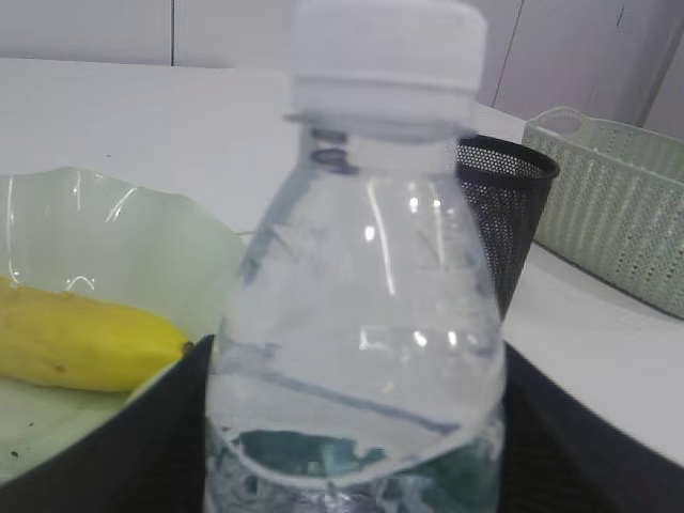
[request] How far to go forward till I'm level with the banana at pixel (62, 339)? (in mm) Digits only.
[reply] 89
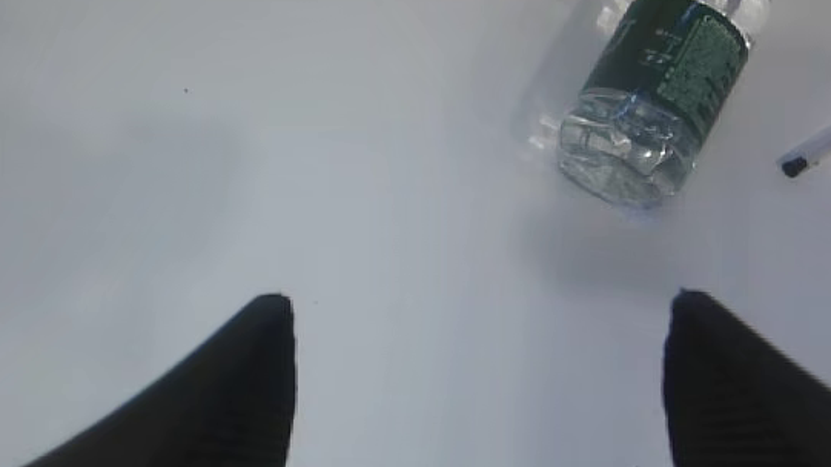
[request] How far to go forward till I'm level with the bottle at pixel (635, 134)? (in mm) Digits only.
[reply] 195
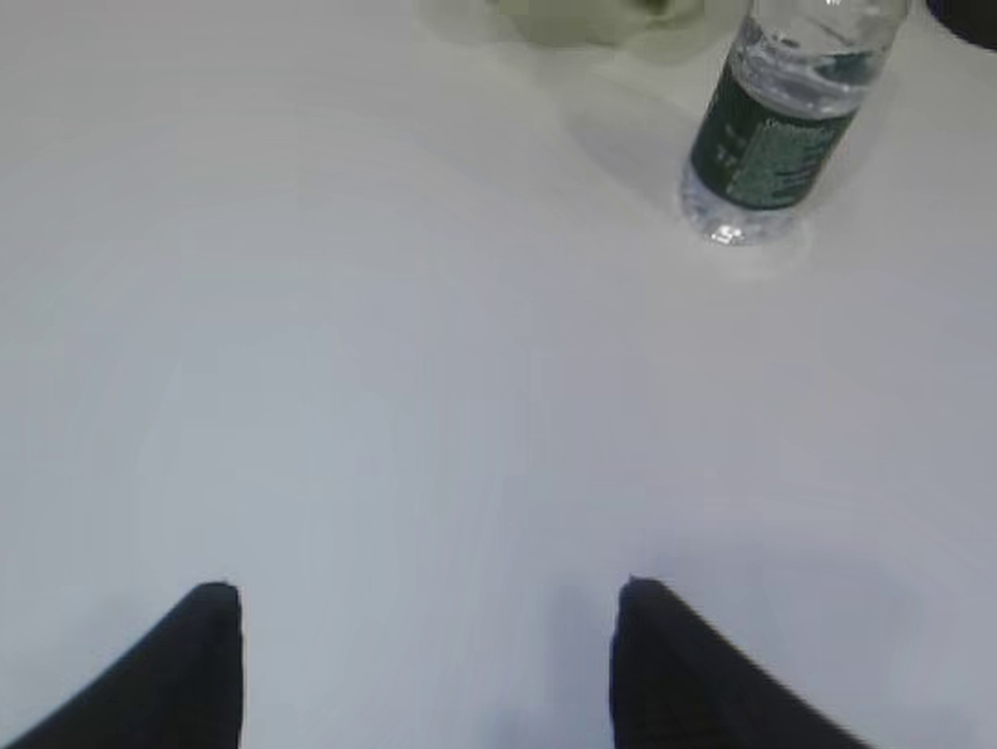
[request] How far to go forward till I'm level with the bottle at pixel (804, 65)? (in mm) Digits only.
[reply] 281
